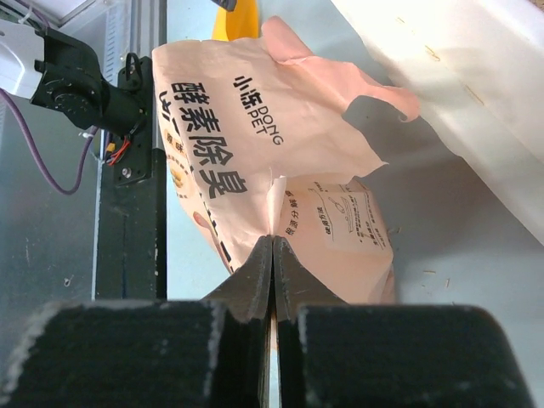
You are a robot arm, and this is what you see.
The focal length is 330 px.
the yellow scoop or the pink-beige litter bag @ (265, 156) closer to fingers
1. the pink-beige litter bag
2. the yellow scoop
Answer: 1
